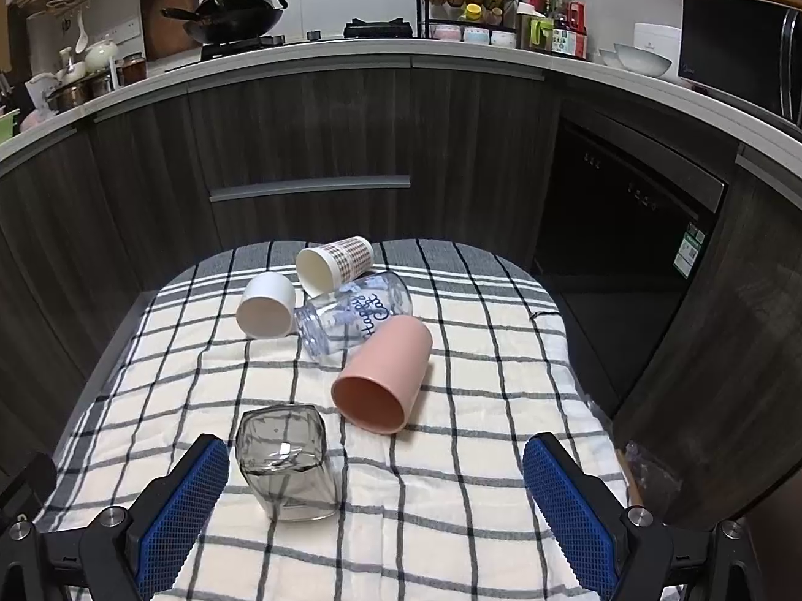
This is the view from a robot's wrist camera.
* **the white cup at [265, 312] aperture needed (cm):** 6.2
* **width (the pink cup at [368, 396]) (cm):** 6.7
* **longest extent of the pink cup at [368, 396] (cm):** 11.9
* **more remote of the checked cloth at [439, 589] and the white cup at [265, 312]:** white cup
